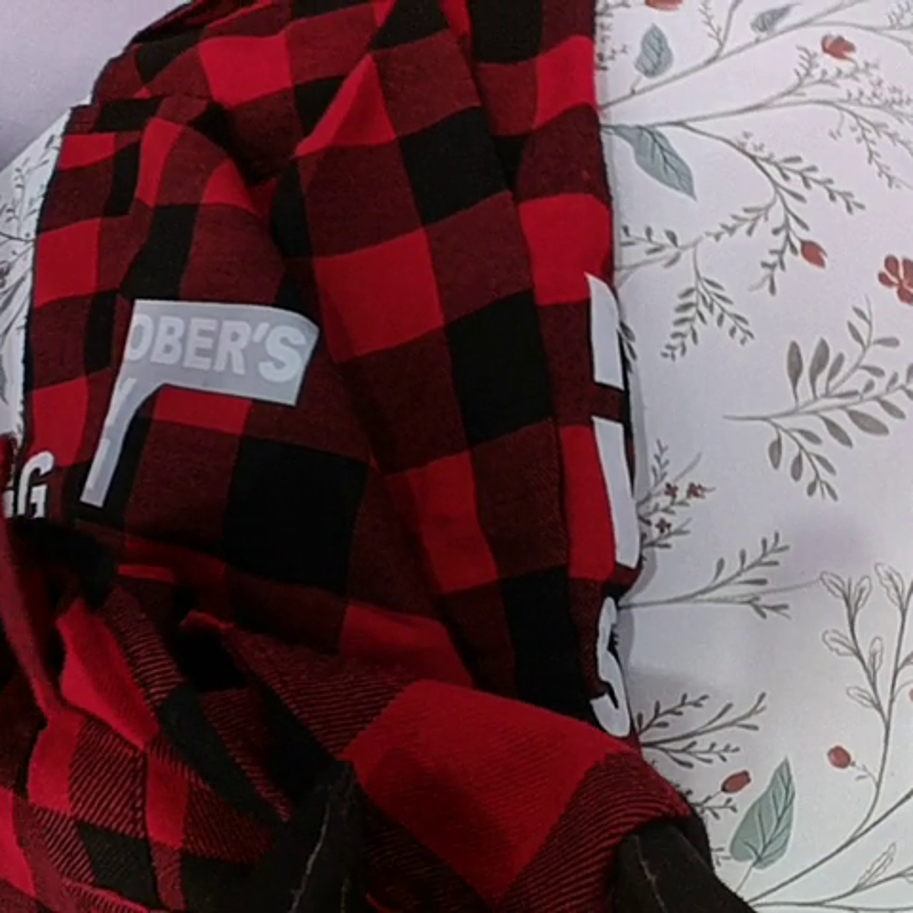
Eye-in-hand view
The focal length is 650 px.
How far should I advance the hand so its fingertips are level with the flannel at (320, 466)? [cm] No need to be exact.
Something like 9 centimetres.
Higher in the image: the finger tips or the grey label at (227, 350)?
The grey label at (227, 350) is higher in the image.
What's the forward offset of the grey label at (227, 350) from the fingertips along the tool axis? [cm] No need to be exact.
12 centimetres or so.
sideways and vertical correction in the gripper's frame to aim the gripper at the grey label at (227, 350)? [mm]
Go 72 millimetres left and 37 millimetres up.
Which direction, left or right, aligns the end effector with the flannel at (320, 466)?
Left, judging by the image.
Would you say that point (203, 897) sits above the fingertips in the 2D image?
No.
